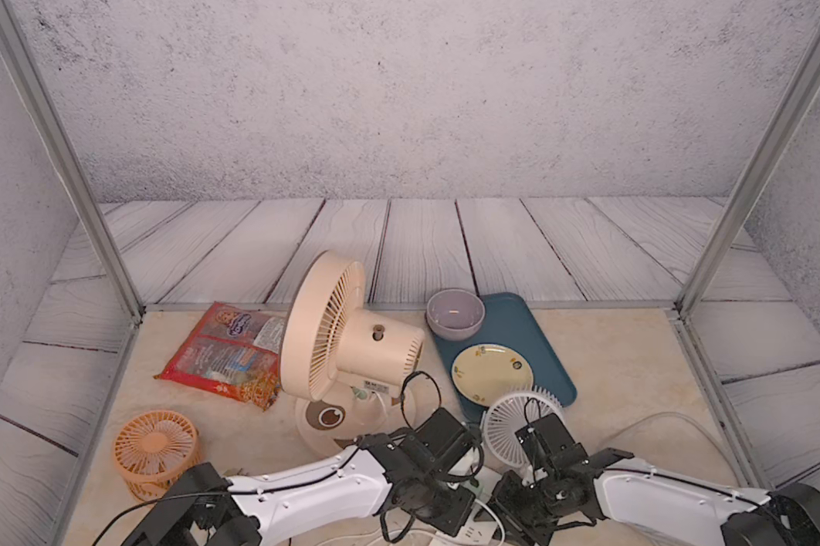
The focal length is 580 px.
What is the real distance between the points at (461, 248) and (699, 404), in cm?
53.1
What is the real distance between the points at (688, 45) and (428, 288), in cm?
60.8
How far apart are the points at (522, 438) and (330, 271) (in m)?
0.353
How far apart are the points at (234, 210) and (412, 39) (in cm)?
44.2
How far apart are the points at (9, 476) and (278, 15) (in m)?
0.777
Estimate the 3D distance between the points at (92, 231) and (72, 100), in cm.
24.0
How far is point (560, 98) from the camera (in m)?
0.939
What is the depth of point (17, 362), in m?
0.873
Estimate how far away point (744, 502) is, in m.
0.506
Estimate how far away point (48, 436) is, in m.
0.949
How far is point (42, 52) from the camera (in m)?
0.877
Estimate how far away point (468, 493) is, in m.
0.768
